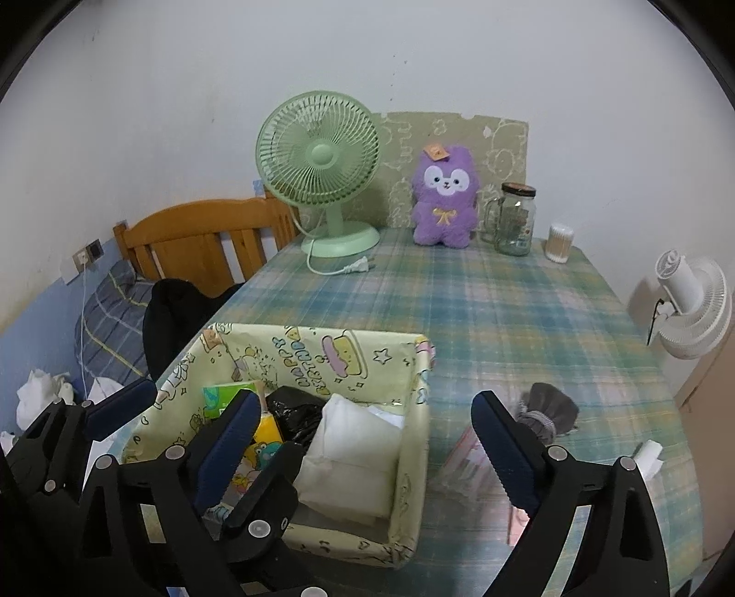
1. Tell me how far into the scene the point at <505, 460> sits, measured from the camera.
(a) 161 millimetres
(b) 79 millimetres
b
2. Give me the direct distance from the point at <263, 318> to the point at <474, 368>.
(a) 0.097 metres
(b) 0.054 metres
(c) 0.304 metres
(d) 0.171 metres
c
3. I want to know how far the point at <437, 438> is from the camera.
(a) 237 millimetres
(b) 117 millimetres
a
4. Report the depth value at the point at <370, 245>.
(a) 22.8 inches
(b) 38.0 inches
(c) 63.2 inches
a
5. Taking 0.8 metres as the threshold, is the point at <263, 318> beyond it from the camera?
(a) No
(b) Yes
a
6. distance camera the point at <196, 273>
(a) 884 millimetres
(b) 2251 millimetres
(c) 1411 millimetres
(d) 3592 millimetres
a
